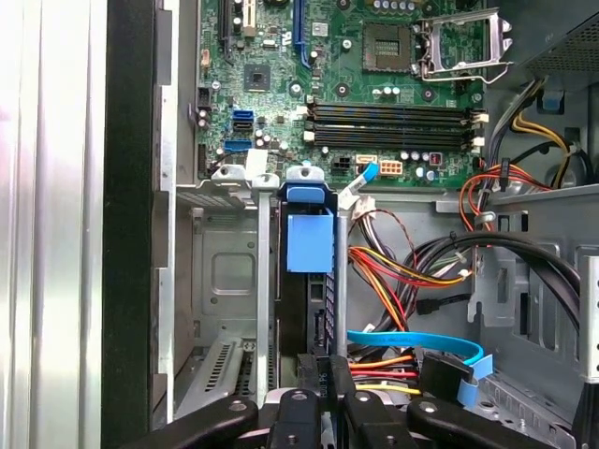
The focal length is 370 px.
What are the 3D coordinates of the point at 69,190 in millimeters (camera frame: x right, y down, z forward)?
(-197, -33, 314)

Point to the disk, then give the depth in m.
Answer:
(308, 245), 0.169 m

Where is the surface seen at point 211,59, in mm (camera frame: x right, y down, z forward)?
(-73, -141, 305)

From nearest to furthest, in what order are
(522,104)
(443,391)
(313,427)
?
(313,427) < (443,391) < (522,104)

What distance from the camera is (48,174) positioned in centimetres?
31.2

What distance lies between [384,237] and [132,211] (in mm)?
227

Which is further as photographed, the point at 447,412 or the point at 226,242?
the point at 226,242

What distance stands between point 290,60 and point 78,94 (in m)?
0.184

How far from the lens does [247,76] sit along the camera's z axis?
1.006ft

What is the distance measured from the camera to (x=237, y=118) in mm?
300

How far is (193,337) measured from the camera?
0.306 meters

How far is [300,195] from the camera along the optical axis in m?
0.164

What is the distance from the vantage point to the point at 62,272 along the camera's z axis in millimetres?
313

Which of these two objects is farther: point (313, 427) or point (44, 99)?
point (44, 99)

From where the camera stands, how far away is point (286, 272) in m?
0.172

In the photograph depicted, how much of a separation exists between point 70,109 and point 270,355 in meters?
0.282

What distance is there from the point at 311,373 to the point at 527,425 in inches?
6.15

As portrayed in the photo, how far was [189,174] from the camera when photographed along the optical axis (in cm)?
29.2
